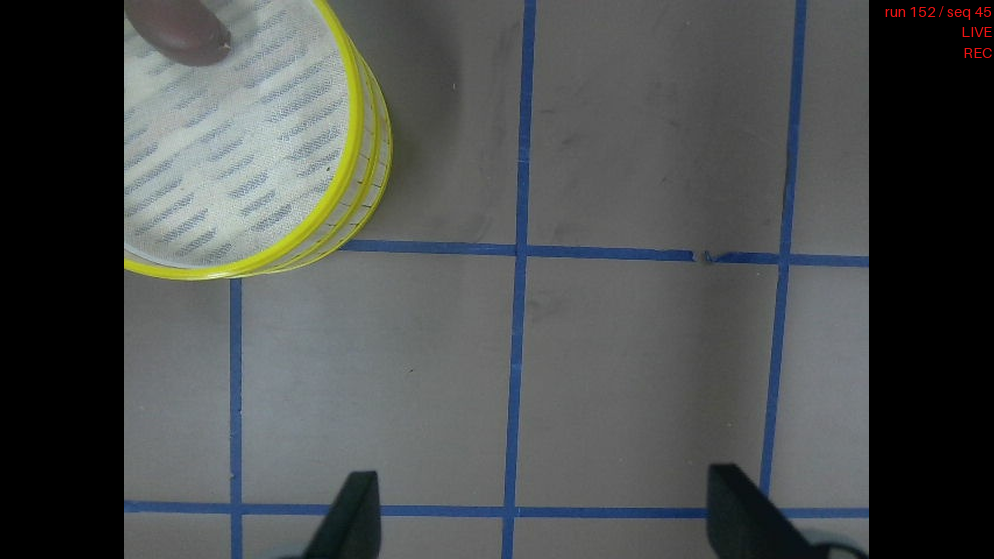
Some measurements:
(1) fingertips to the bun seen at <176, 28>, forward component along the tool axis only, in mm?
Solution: 187
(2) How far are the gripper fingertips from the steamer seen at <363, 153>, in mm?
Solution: 267
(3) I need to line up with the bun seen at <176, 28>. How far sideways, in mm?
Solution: 210 left
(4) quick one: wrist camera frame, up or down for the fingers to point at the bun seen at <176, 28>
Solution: up
